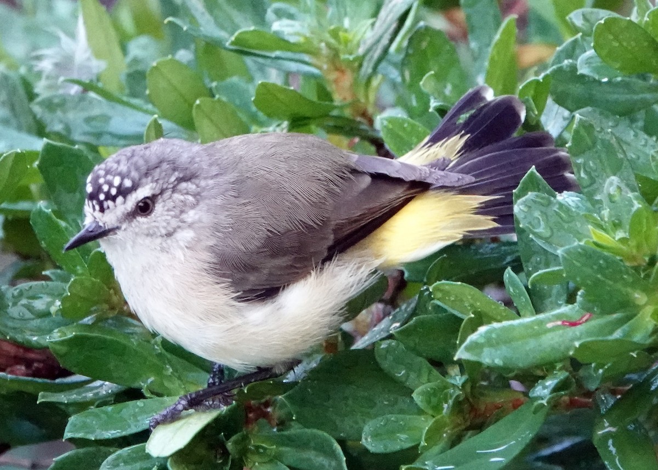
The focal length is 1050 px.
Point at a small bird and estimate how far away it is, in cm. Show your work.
Location: (297, 224)
Edges: (64, 248), (566, 157)
Apparent size = sqrt((566 - 64)^2 + (248 - 157)^2) = 510 px
Physical size ≈ 9.8 cm
Depth = focal length * physical size / apparent size = 1050 * 9.8 / 510 = 20.2 cm
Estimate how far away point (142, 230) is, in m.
0.208
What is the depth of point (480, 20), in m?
0.210
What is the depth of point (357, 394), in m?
0.168
